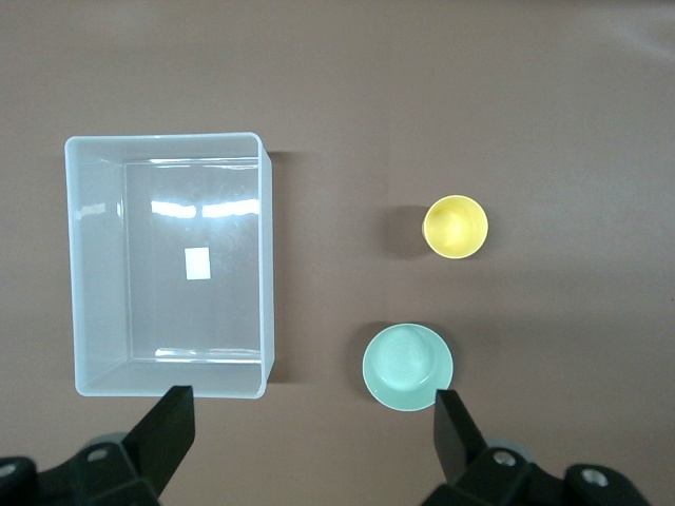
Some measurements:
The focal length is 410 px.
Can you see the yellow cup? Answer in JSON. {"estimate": true}
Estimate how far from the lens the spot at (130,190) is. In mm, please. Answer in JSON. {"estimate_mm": 592}
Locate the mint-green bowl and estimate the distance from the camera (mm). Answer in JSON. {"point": [407, 367], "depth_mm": 587}
